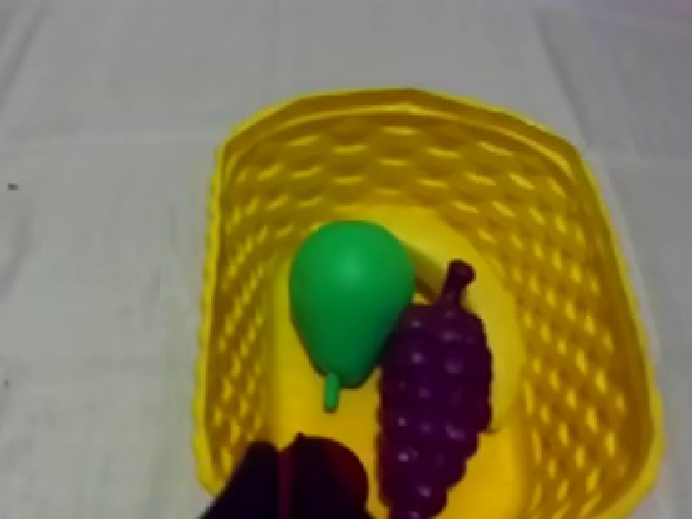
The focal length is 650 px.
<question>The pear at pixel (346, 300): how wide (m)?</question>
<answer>Approx. 0.055 m</answer>
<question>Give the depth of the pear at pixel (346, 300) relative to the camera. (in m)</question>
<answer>Approx. 0.306 m</answer>
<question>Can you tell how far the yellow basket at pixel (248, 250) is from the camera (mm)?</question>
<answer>Approx. 315 mm</answer>
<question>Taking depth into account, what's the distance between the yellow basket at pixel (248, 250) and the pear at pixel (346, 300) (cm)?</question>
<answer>Approx. 5.4 cm</answer>
